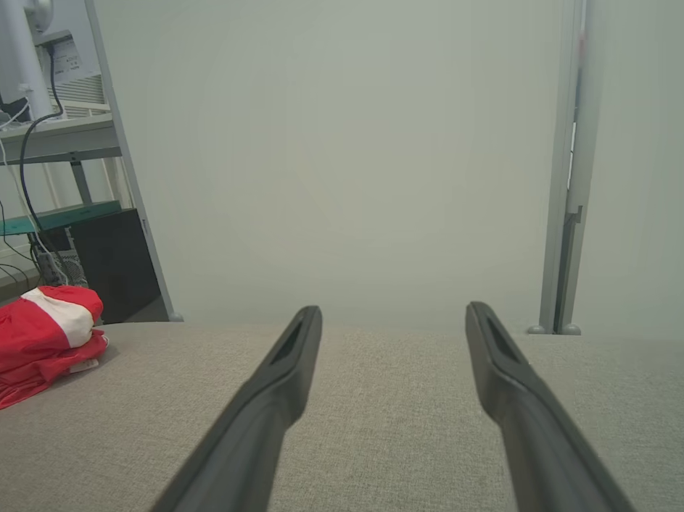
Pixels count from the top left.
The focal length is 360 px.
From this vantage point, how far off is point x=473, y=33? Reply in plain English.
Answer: 24.9 in.
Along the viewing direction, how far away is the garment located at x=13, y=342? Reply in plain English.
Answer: Around 17.0 in.
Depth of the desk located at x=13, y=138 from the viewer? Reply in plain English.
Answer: Looks like 42.1 in.
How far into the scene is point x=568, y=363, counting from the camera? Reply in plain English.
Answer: 14.9 in from the camera.
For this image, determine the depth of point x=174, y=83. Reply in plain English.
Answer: Roughly 33.3 in.
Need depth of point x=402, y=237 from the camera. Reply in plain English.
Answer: It's 30.4 in away.
